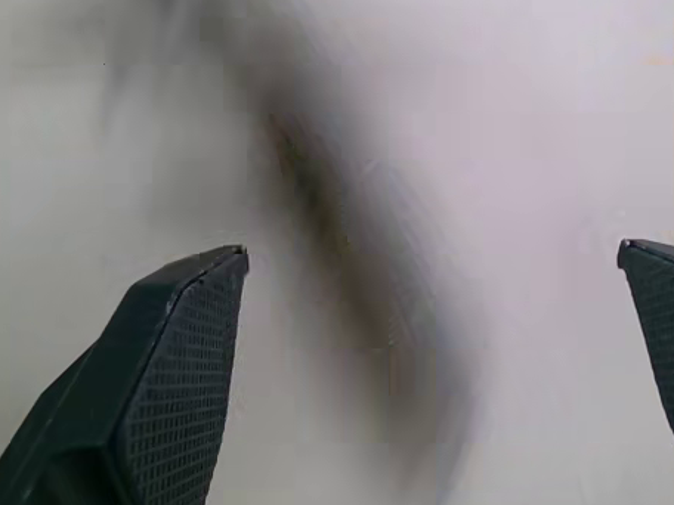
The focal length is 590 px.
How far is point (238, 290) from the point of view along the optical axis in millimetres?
105

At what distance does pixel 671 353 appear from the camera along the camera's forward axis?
83mm

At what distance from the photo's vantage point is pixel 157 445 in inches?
2.67

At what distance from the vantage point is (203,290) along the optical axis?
8.3 centimetres

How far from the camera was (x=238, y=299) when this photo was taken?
106 mm

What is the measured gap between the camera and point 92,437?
6.0 centimetres

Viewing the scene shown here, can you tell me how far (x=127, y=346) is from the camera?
7.0cm

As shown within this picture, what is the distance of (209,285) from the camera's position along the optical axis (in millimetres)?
87

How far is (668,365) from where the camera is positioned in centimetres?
8.4

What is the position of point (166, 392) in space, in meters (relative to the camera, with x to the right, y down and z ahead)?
(-0.020, 0.016, 0.071)

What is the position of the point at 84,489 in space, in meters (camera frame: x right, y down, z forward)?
(-0.025, 0.024, 0.062)

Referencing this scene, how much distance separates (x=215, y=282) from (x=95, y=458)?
0.033 meters

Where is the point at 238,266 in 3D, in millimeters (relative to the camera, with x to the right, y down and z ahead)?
(-17, 2, 104)
